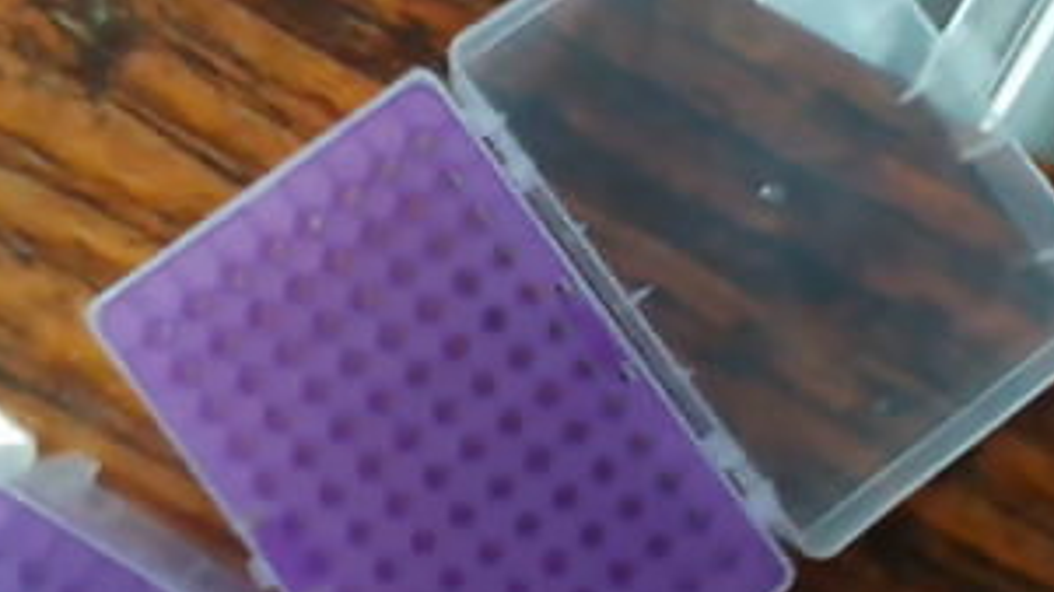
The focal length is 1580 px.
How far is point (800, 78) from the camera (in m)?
0.343
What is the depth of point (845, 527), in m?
0.318
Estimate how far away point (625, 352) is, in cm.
29.9
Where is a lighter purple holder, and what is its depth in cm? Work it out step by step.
Location: (404, 394)
Edge pixels: (264, 572), (610, 322)
Span in the image = √((610 − 264)² + (572 − 322)²) = 427 px
True span ≈ 8.1 cm
Distance from the camera = focal length × true span / span in the image = 1580 × 8.1 / 427 = 30.0 cm
